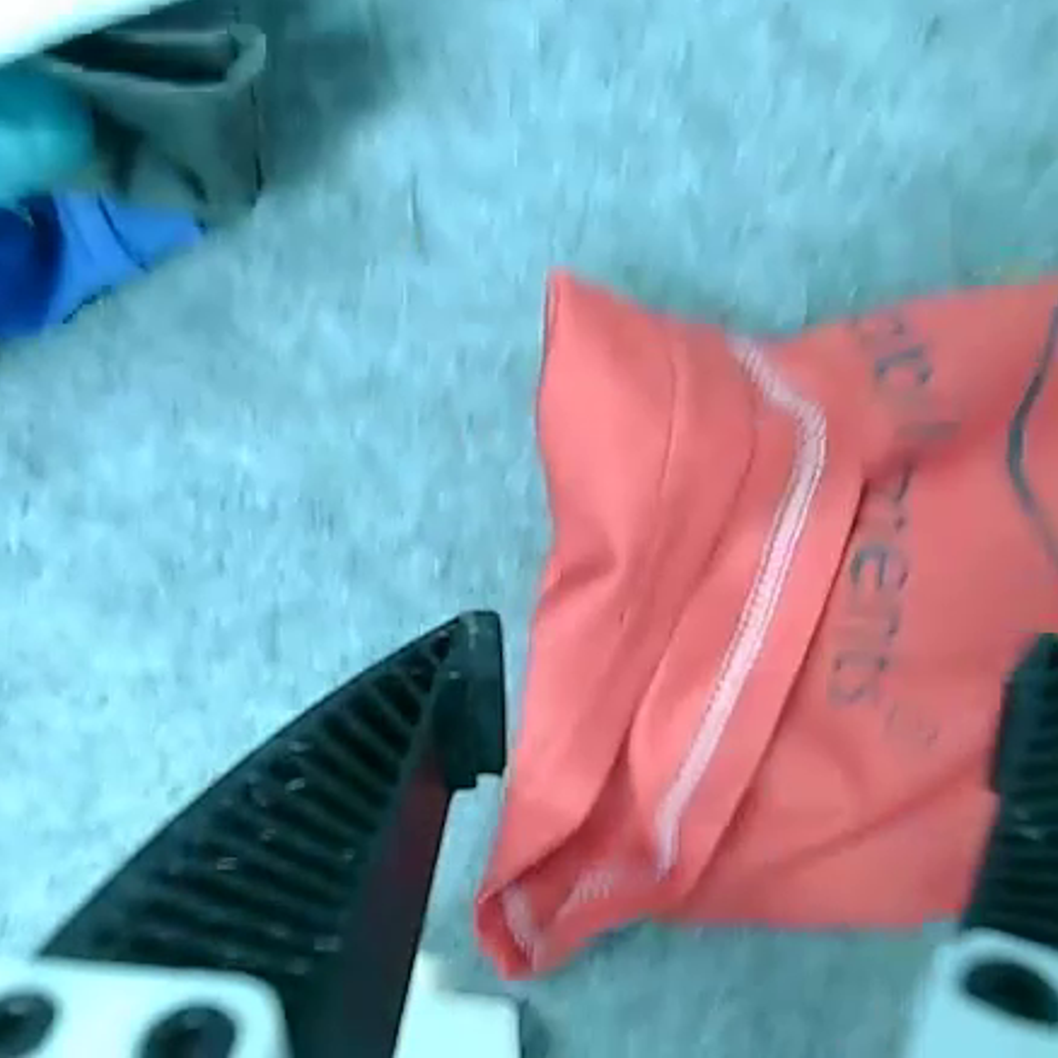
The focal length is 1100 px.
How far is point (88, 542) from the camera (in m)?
0.268
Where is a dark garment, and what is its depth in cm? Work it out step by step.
Location: (170, 92)
Edge pixels: (152, 27), (152, 204)
Size in the image = 204 − 27 = 177 px
Real size ≈ 3.5 cm
Depth = focal length × real size ÷ size in the image = 1100 × 3.5 ÷ 177 = 21.8 cm
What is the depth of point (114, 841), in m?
0.272
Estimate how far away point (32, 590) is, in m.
0.268
